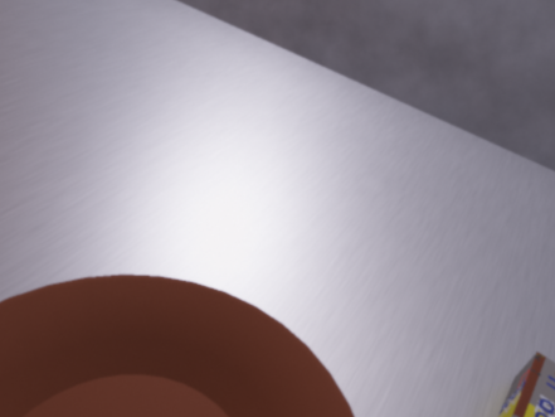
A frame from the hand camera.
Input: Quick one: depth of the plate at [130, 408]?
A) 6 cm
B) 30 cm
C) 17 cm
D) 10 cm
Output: C
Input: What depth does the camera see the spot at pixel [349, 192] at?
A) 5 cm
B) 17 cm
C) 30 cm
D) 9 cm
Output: C
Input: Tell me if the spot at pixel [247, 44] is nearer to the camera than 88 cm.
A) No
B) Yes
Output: B
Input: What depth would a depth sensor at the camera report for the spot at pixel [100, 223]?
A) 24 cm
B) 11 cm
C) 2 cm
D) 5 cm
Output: A
